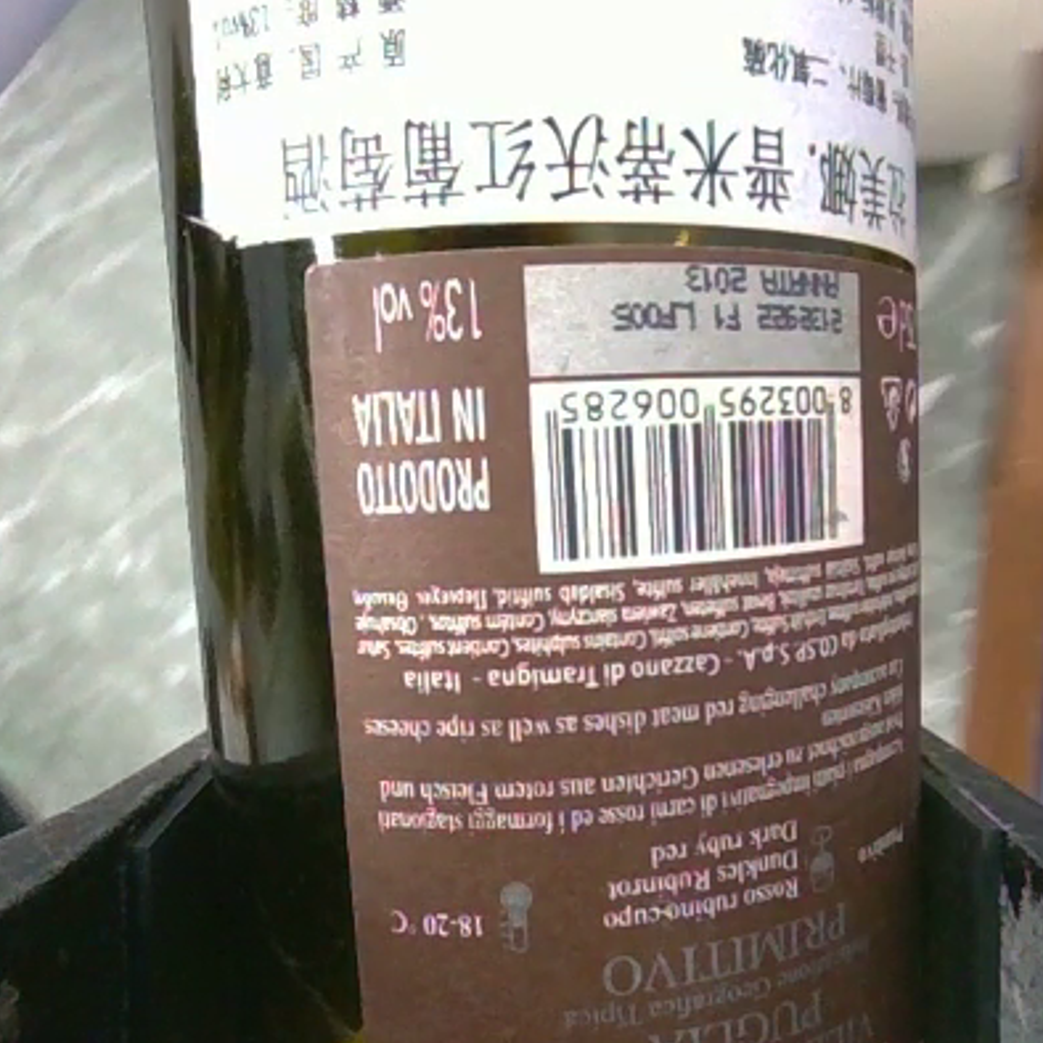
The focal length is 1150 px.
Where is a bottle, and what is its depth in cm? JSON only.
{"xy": [544, 234], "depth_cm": 8.4}
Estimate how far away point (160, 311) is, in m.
0.577
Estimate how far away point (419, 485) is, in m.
0.086
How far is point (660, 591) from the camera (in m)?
0.088
